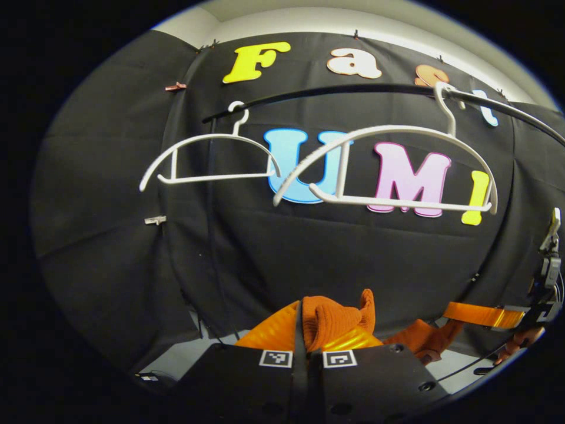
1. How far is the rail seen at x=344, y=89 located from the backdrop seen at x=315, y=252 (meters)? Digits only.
0.622
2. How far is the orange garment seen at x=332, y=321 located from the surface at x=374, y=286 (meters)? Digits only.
0.761
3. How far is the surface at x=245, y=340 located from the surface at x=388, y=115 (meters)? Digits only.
0.776
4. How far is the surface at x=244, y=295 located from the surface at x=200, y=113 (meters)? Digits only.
0.970
